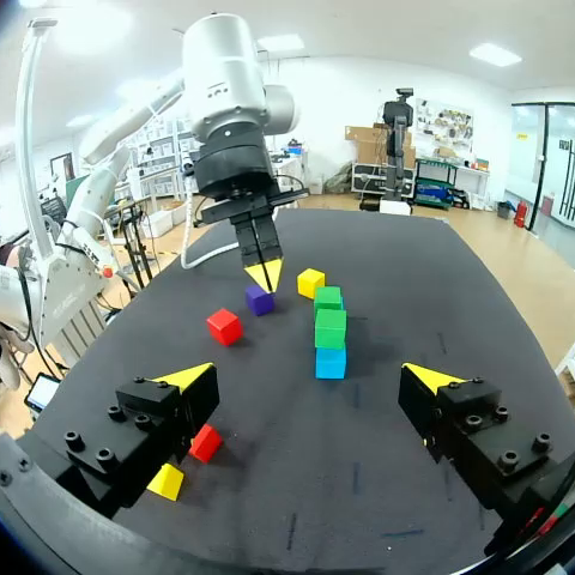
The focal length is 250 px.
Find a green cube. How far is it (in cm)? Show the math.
Position in the image: (330, 320)
Endpoints: (330, 309), (330, 347)
Apparent size = 347 - 309 = 38 px
Real size ~ 3.9 cm
Depth = focal length * real size / apparent size = 250 * 3.9 / 38 = 25.7 cm
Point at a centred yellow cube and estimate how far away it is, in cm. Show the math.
Position in the image: (312, 278)
Endpoints: (300, 294), (319, 271)
Apparent size = sqrt((319 - 300)**2 + (294 - 271)**2) = 30 px
Real size ~ 4.5 cm
Depth = focal length * real size / apparent size = 250 * 4.5 / 30 = 37.5 cm
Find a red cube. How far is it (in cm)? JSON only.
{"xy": [223, 324], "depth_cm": 28.4}
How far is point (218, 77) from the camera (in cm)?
19.4
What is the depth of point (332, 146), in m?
3.88
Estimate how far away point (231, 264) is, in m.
0.47
